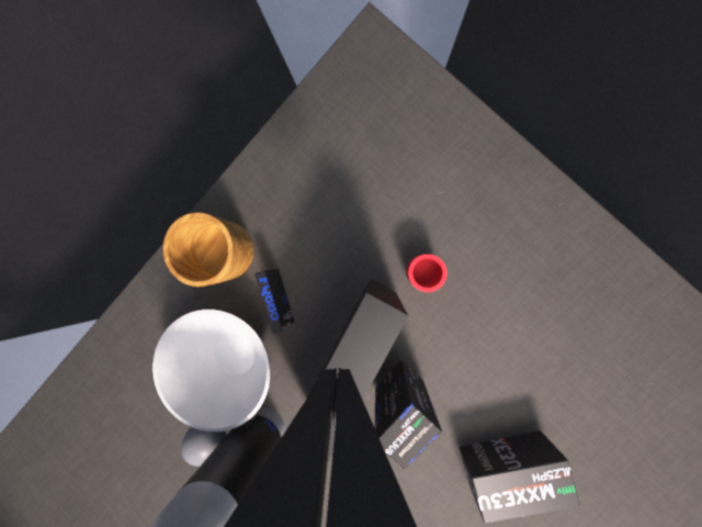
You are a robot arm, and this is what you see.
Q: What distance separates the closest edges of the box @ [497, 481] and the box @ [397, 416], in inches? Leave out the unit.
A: 3
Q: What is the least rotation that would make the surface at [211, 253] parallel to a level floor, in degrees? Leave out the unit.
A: 0
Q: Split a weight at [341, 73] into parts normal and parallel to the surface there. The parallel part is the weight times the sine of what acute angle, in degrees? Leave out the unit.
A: 0
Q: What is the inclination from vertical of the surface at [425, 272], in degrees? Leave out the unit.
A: 90
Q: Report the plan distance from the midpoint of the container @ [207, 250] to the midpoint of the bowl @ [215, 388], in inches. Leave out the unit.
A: 4
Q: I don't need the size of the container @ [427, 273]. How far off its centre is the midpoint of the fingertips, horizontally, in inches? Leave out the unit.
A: 3
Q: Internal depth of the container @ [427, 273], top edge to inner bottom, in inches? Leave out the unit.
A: 1
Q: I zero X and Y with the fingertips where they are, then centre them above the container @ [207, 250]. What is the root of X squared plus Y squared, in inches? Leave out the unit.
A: 6
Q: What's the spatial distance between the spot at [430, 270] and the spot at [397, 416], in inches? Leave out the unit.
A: 5
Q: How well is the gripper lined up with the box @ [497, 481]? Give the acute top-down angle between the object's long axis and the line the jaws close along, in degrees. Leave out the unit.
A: 14
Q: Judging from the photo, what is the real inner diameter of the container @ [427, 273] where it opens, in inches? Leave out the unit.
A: 1
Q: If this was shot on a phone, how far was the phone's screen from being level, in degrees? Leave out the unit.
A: 5
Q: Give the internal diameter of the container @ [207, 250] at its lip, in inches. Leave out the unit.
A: 2
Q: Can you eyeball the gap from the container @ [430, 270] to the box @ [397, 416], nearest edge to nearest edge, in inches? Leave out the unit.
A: 3
